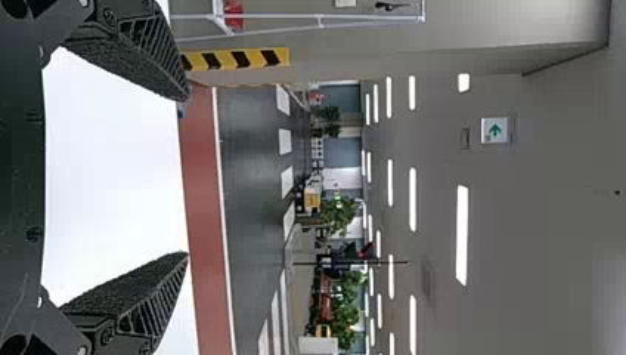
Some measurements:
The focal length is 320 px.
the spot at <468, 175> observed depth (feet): 12.7
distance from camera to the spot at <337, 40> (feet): 6.4
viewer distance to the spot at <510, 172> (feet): 9.7
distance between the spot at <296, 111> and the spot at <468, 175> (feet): 22.0
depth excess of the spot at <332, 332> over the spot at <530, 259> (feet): 23.6
